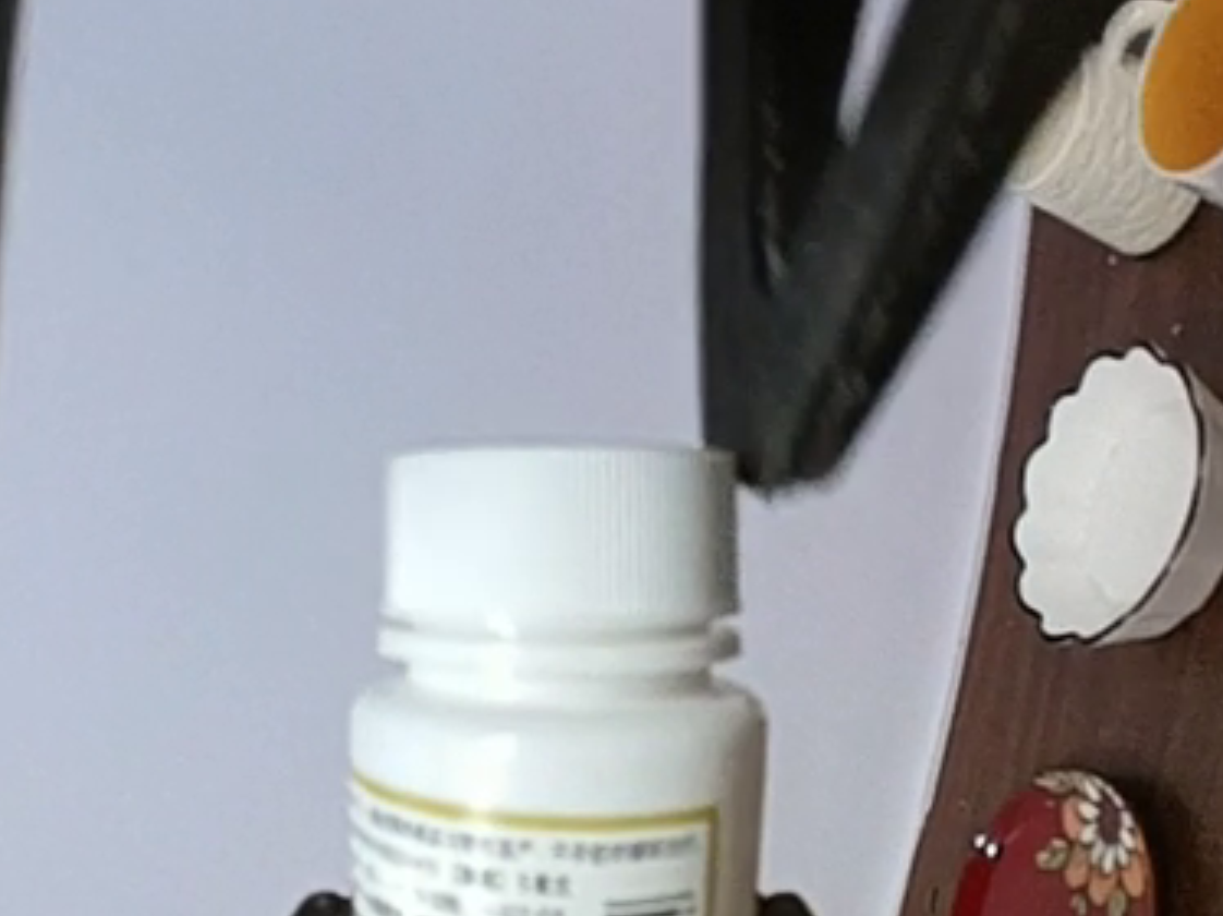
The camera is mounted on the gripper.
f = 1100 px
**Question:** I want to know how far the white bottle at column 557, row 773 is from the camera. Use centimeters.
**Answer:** 7.1 centimeters.

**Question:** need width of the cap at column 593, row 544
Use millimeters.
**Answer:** Approximately 13 millimeters.

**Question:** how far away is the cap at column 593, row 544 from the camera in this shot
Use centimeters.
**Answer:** Approximately 7.6 centimeters.

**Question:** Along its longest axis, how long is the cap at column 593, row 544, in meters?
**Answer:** close to 0.026 meters

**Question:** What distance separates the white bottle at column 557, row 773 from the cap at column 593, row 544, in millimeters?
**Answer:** About 16 millimeters, straight-line.

